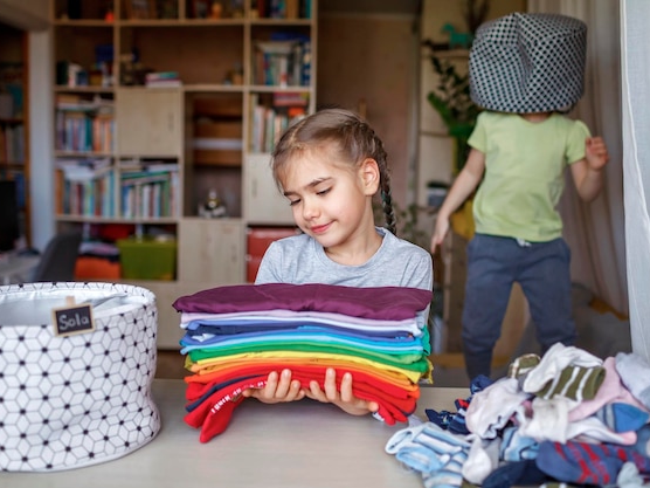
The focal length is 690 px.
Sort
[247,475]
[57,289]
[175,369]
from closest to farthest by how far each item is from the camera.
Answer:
1. [247,475]
2. [57,289]
3. [175,369]

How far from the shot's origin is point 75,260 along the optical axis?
11.6 feet

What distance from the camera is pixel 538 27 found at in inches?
85.5

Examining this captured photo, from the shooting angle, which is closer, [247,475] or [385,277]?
[247,475]

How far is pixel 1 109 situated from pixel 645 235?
4.33m

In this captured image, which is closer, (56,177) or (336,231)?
(336,231)

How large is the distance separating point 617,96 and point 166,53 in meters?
3.42

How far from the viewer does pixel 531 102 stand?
220 centimetres

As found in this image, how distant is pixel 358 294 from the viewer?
101 centimetres

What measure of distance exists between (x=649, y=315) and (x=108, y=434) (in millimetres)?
869

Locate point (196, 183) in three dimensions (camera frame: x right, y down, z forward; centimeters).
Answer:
(-93, -44, 501)

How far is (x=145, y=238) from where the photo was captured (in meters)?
4.66

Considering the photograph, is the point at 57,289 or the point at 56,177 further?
the point at 56,177

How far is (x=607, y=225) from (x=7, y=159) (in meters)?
3.76

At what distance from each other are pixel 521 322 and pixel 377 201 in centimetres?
111

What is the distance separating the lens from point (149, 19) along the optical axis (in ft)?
14.6

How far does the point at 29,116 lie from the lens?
4.52 metres

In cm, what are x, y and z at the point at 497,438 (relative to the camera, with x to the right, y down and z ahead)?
(21, 23, 83)

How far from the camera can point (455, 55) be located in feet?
14.2

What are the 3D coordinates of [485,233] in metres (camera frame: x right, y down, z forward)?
(0.56, -0.04, 2.41)

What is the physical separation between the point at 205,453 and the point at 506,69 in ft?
5.68

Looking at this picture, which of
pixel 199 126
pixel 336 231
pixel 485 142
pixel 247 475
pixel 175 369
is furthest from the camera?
pixel 199 126

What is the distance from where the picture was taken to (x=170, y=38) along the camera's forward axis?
497cm
